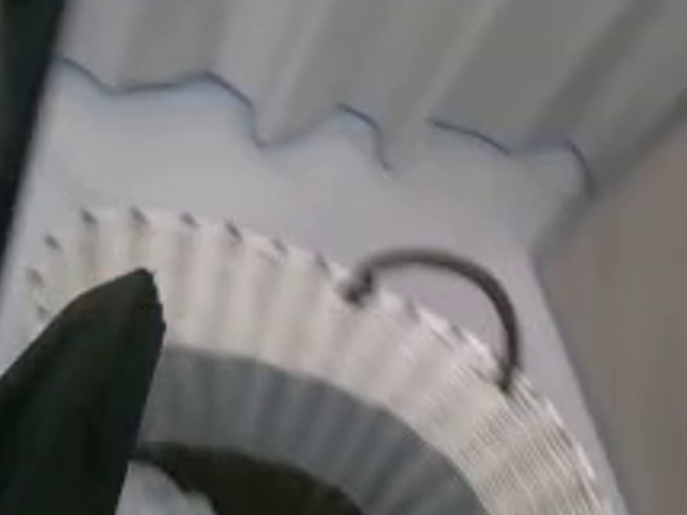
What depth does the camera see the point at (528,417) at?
30.7 in

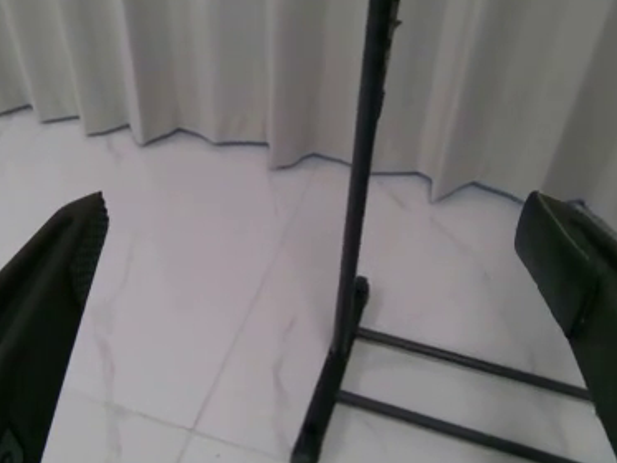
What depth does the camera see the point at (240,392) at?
34.5 in

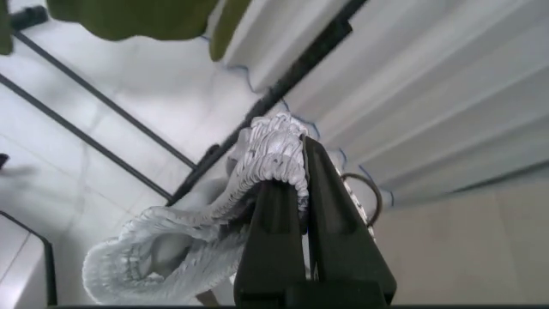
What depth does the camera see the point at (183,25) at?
24.0 in

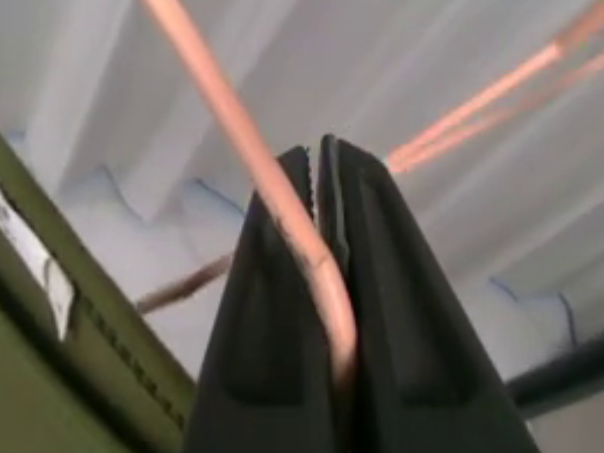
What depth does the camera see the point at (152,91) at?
41.1 in

